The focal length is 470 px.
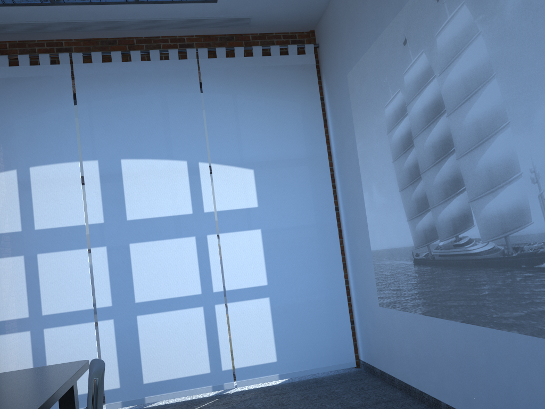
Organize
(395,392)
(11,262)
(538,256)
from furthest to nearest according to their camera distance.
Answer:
(11,262) > (395,392) > (538,256)

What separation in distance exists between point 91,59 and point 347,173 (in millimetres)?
3077

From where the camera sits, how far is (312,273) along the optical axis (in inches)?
209

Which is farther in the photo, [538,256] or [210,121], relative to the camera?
[210,121]

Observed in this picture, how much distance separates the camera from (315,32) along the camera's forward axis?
5.63m

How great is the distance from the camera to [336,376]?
16.8 ft

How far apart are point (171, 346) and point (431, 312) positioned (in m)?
2.71

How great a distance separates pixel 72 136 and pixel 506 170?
4.18m

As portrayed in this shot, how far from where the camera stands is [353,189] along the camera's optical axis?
4993mm

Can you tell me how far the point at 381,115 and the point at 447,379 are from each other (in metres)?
2.22

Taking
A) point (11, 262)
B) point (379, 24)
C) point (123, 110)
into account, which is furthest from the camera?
point (123, 110)

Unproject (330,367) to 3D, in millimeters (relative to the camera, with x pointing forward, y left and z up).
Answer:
(5235, -641, -1602)

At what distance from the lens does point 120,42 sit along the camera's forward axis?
17.3 ft

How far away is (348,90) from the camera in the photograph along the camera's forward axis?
15.8ft

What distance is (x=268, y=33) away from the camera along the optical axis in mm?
5589

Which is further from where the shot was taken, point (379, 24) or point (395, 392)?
point (395, 392)

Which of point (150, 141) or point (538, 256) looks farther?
point (150, 141)

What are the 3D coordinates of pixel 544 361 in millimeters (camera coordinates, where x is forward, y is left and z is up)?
(2529, -1457, -743)

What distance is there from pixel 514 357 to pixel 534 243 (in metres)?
0.72

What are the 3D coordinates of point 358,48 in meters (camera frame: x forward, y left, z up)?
(4.45, -0.82, 1.65)

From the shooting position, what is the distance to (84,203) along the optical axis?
5.46 metres

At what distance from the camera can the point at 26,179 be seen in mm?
4845

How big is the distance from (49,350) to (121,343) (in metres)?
0.69
